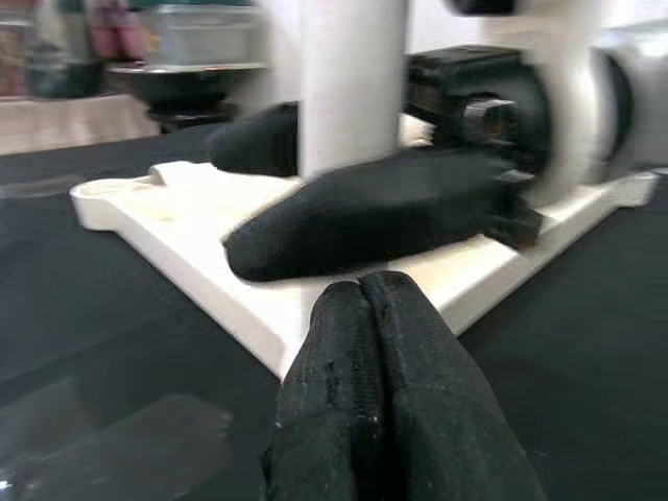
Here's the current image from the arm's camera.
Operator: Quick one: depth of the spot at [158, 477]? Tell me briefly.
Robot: That's 18.2 cm.
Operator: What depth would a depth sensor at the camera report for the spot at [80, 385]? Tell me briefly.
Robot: 22.7 cm or so.
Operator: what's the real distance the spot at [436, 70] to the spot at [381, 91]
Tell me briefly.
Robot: I'd say 2.2 cm.
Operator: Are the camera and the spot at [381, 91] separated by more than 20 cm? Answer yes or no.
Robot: No.
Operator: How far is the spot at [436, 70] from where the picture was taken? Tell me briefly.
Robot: That's 12.0 cm.
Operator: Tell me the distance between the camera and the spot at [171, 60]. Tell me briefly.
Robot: It's roughly 94.3 cm from the lens.
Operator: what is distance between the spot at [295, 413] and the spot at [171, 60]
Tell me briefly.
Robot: Around 105.7 cm, point to point.
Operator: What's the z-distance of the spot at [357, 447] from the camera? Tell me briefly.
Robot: It's about 5.6 cm away.
